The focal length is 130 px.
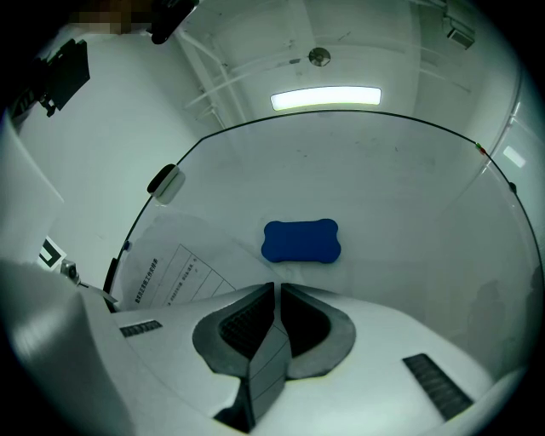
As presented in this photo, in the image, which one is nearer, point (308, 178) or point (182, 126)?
point (308, 178)

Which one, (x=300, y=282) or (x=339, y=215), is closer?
(x=300, y=282)

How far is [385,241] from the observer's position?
103mm

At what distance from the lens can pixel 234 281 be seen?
0.119 metres

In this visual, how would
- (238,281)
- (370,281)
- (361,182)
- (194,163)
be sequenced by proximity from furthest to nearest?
(194,163) → (361,182) → (238,281) → (370,281)

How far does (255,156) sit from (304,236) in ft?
0.667

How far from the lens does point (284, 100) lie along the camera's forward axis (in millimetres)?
1103

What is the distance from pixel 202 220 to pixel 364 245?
208 millimetres

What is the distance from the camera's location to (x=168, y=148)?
122.4cm

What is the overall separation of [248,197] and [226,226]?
50 millimetres

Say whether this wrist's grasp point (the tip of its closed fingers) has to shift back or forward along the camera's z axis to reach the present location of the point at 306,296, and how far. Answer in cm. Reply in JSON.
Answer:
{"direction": "back", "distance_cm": 2.7}

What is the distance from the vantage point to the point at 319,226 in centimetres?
11.7

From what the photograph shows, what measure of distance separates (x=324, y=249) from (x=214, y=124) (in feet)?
8.123

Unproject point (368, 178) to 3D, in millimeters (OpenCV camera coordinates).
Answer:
(125, -54, 147)

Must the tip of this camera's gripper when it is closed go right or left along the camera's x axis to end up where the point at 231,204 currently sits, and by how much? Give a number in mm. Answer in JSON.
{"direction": "left", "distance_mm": 58}

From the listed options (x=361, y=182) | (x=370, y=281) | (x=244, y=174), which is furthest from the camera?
(x=244, y=174)

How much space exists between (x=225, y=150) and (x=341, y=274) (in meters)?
0.368

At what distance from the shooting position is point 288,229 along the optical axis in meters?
0.124

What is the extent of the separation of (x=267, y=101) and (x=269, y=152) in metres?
2.236

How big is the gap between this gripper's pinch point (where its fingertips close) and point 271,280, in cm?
1.0

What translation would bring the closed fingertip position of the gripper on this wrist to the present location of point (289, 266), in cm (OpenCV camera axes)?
(2.0, -0.8, 0.9)

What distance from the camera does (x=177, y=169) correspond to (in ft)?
1.072

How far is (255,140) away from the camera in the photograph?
0.955 feet

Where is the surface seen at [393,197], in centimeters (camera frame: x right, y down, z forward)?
(14.4, -2.5, 12.2)

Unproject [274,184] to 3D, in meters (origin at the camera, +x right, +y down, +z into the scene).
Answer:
(-0.001, -0.050, 0.182)

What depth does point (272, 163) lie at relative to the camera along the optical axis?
212 mm

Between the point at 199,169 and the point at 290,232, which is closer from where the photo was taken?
the point at 290,232
